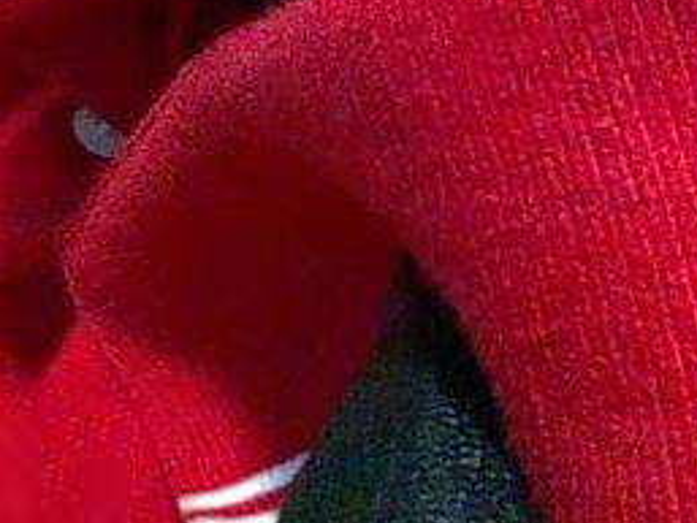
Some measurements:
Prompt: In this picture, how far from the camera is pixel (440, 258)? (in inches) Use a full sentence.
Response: The estimated depth of pixel (440, 258) from the camera is 2.5 inches.

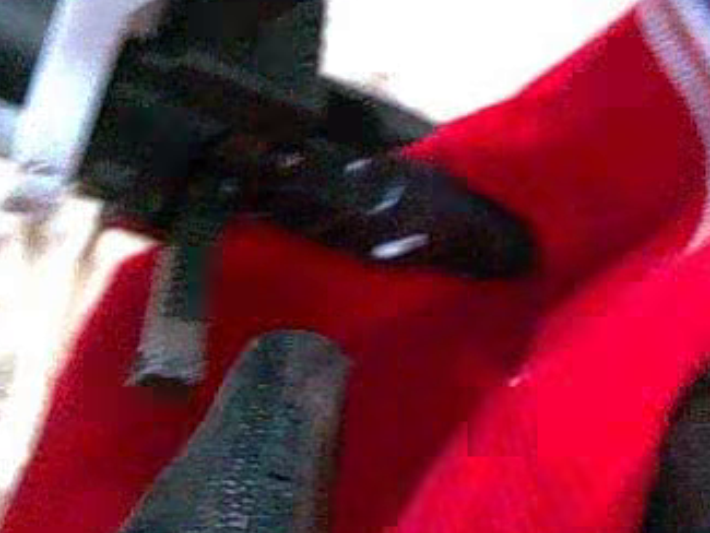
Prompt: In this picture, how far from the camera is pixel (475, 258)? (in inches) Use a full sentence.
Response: The estimated depth of pixel (475, 258) from the camera is 8.0 inches.

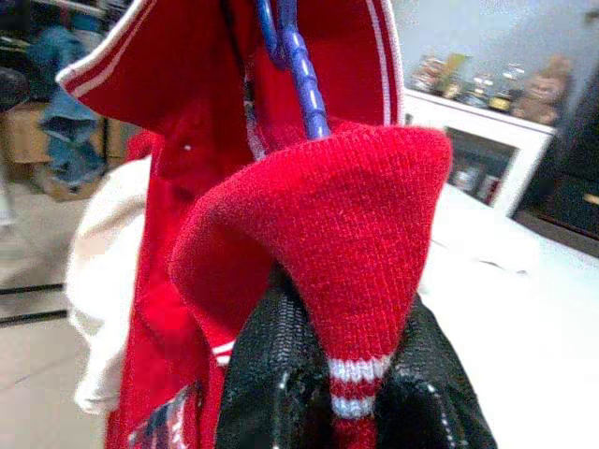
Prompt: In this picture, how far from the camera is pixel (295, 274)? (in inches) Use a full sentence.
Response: The estimated depth of pixel (295, 274) from the camera is 2.4 inches.

